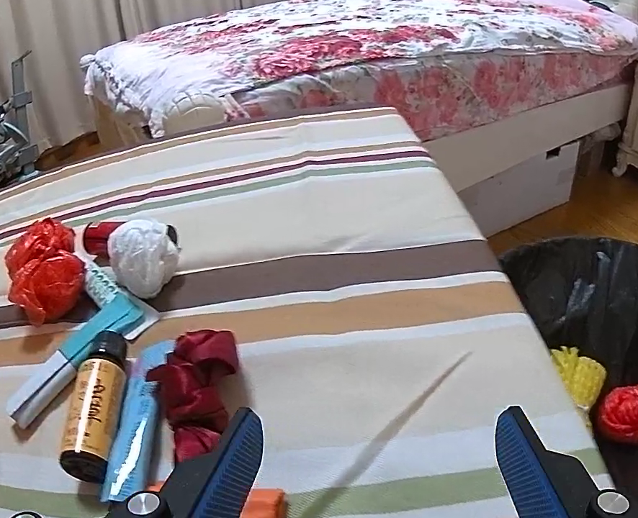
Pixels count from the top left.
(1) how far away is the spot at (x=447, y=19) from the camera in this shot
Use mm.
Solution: It's about 965 mm away.
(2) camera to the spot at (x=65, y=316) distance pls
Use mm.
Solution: 242 mm from the camera.
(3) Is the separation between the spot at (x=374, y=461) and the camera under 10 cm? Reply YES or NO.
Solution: NO
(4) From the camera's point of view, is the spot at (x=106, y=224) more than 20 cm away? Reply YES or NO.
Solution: YES
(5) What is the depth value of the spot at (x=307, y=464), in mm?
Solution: It's 152 mm away.
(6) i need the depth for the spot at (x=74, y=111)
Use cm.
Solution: The spot at (x=74, y=111) sits about 246.7 cm away.
